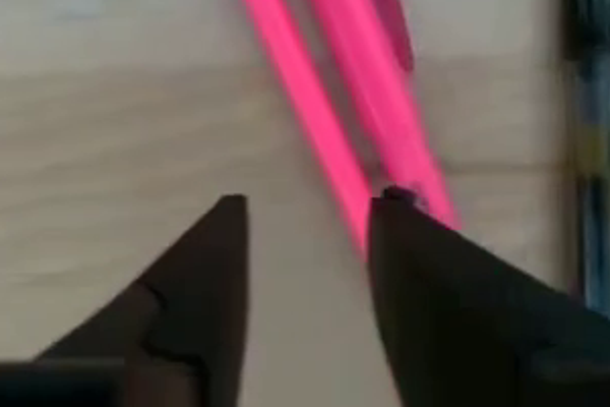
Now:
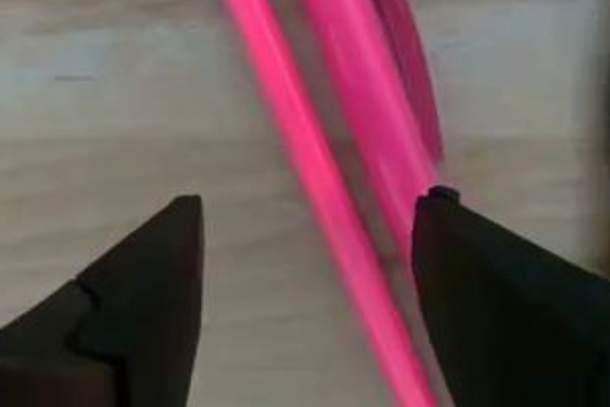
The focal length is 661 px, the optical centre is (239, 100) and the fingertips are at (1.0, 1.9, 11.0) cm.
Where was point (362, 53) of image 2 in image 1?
out of view
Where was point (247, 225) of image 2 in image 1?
[245, 142]
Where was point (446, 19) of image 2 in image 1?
out of view
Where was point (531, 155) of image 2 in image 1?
[493, 69]
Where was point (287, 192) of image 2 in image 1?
[279, 111]
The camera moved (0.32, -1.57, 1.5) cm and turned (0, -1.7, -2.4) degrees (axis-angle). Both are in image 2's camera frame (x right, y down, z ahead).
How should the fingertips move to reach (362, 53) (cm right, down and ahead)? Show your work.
Same point in image 1: out of view, so can't triangulate
Depth ≈ 12.3 cm
Right of the camera = (x − centre x) × depth / focal length = (362 − 239) × 12.3 / 661 = 2.3 cm
Down from the camera = (y − centre y) × depth / focal length = (53 − 100) × 12.3 / 661 = -0.9 cm
Offset = (right, down, depth) − fingertips = (2.3, -0.9, 12.3) − (1.0, 1.9, 11.0) = (1.3, -2.8, 1.3) cm
Between the fingers? no
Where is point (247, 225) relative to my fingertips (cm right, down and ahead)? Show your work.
Same point in image 1: (245, 142)
Lens distortion: small
With the camera's turn undone = (245, 142) rotated by (0, 1.7, 2.4) degrees = (263, 143)
Disparity in y = 143 − 225 = -82 px
Pixels from centre = 143 − 100 = 43 px
Depth = (focal length × move down − pixels from centre × move ahead) / disparity = (661 × (-1.57) − 43 × 1.5) / (-82) = (-1037.77 − 64.5) / (-82) = -1102.27 / (-82) = 13.4 cm
Right of the camera = (x − centre x) × depth / focal length = (247 − 239) × 13.4 / 661 = 0.2 cm
Down from the camera = (y − centre y) × depth / focal length = (225 − 100) × 13.4 / 661 = 2.5 cm
Offset = (right, down, depth) − fingertips = (0.2, 2.5, 13.4) − (1.0, 1.9, 11.0) = (-0.8, 0.6, 2.4) cm
Between the fingers? no
